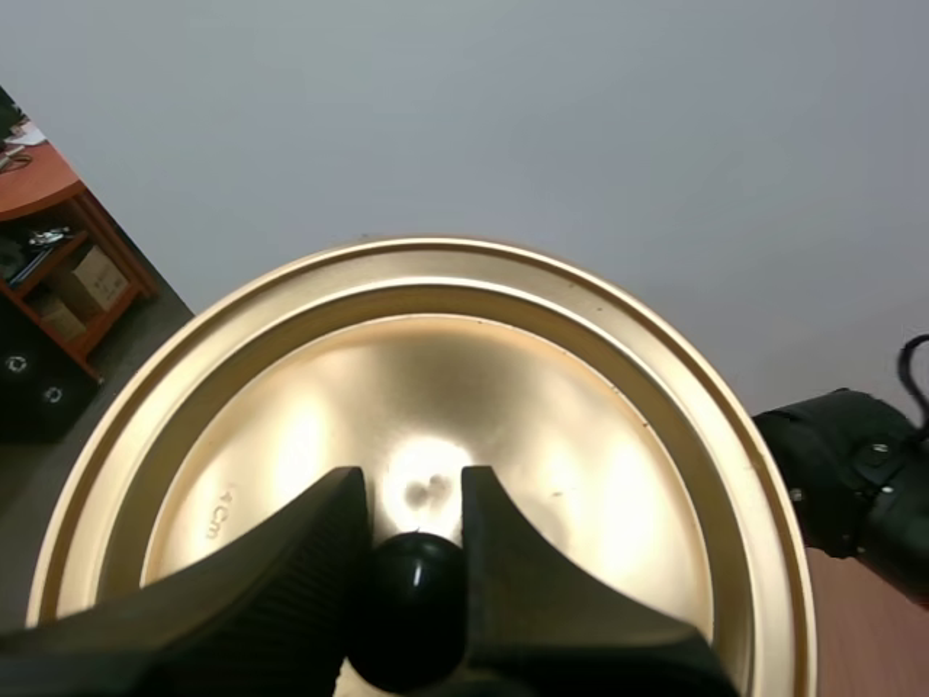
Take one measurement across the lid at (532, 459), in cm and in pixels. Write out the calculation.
Actual size: about 15.5 cm
Endpoints: (105, 416), (780, 484)
Size in the image = sqrt((780 - 105)^2 + (484 - 416)^2) = 678 px
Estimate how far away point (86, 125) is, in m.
0.42
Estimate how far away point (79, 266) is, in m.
2.17
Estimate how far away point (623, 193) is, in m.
0.40
